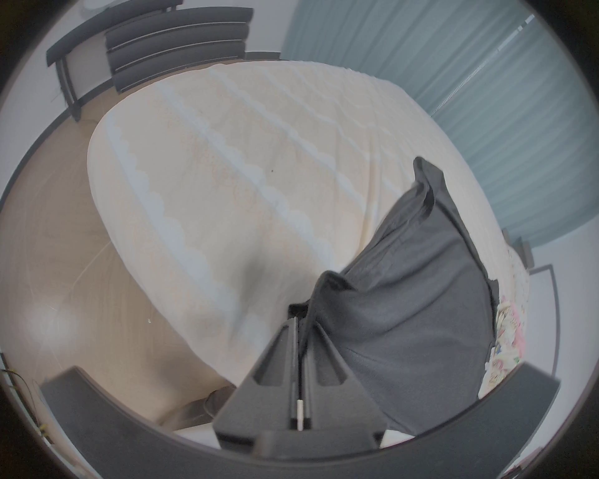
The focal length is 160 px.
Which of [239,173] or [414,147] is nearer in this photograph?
[239,173]

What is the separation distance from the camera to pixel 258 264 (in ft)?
0.353

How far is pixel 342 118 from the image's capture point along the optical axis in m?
0.210

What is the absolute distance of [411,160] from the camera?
249 mm

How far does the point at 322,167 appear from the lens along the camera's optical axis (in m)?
0.156

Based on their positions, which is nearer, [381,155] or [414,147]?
[381,155]

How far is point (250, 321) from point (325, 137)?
0.669ft

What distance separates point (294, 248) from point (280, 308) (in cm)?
4.4

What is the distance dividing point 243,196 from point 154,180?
0.248 feet

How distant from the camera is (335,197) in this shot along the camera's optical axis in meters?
0.149

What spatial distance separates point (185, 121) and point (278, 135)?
0.322 ft

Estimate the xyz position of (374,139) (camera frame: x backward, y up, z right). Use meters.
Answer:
(-0.214, 0.157, 0.119)

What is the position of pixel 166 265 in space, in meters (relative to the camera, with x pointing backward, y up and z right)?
(-0.087, -0.017, -0.086)

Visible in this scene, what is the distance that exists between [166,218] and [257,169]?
0.081 m

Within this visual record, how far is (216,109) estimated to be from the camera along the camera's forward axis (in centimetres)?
13.6

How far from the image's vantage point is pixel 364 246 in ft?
0.465

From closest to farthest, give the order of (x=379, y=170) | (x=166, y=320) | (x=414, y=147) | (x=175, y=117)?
(x=166, y=320)
(x=175, y=117)
(x=379, y=170)
(x=414, y=147)

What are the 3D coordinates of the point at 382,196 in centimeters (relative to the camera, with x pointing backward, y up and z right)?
(-17.4, 5.1, 9.9)

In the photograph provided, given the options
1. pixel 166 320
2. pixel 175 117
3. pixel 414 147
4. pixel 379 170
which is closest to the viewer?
pixel 166 320

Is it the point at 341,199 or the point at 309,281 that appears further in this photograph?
the point at 341,199

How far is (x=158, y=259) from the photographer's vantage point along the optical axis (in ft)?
0.284

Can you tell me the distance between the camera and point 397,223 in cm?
15.5

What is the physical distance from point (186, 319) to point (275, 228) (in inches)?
3.44
